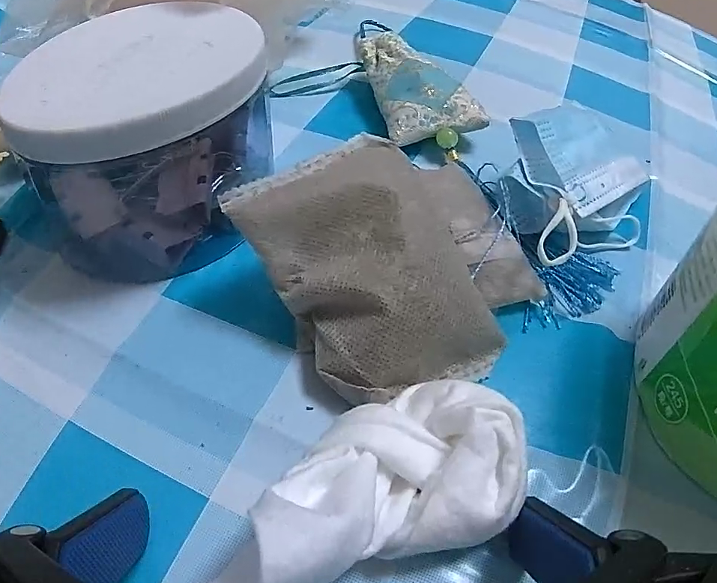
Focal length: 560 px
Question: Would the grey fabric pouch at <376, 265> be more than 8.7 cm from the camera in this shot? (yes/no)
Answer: Yes

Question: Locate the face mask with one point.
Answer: <575, 186>

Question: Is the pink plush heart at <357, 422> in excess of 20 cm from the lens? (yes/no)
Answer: I can't spot any pink plush heart.

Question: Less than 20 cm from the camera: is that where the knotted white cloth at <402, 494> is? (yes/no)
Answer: Yes

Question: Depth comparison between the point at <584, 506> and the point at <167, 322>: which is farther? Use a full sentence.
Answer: Between the point at <584, 506> and the point at <167, 322>, the object deeper in the scene is the point at <167, 322>.

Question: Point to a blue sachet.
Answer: <420, 89>

